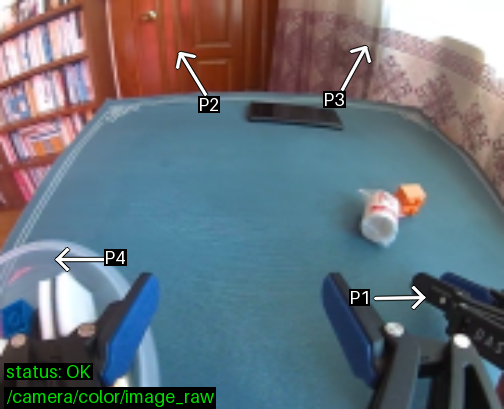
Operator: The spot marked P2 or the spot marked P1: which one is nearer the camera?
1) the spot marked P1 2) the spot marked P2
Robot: 1
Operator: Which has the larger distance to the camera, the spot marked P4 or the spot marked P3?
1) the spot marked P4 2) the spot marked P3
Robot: 2
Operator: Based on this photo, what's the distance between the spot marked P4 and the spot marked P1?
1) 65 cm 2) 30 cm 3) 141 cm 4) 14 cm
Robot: 2
